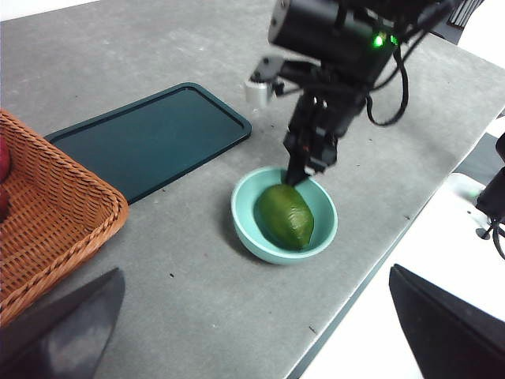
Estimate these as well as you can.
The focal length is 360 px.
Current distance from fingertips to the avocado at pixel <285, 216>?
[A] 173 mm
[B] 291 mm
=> B
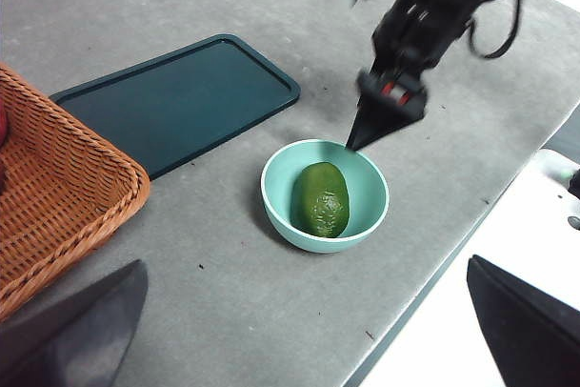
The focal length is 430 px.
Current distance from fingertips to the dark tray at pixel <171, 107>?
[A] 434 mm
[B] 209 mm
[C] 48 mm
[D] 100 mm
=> A
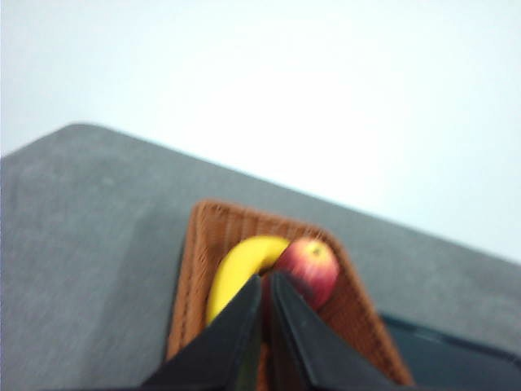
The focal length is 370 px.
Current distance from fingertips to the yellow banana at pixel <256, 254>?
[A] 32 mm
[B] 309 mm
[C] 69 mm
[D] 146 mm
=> B
